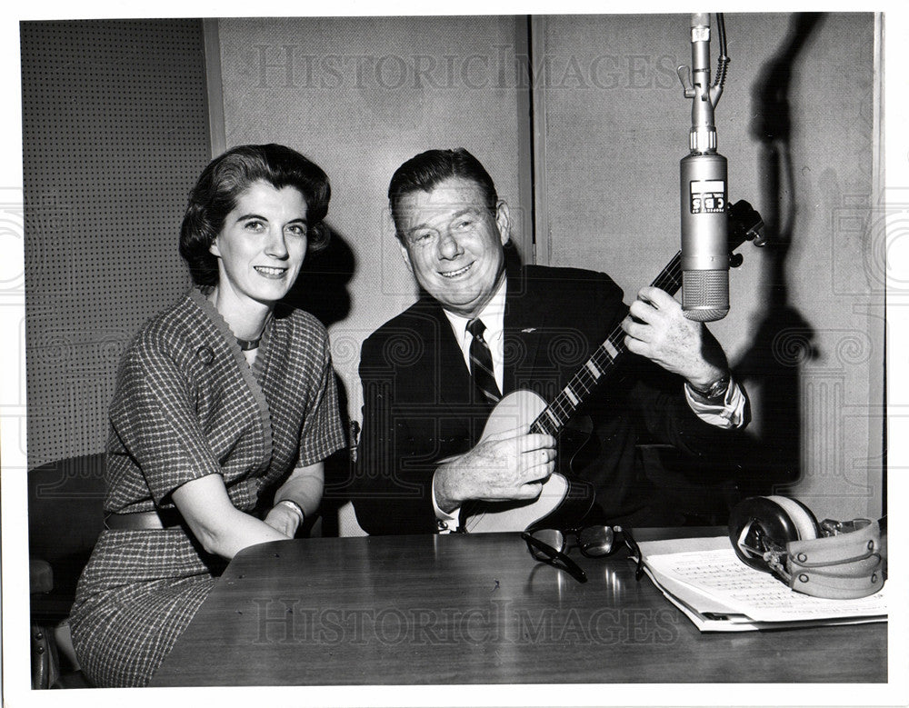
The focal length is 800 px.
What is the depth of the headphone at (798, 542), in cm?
116.3
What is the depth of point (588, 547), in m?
1.381
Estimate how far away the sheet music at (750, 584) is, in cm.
117.8
